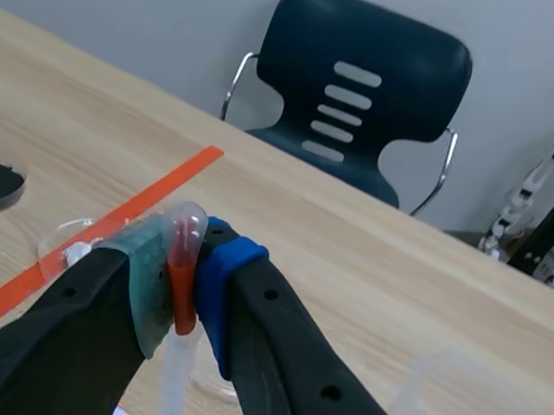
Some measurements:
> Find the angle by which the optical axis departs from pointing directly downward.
56 deg
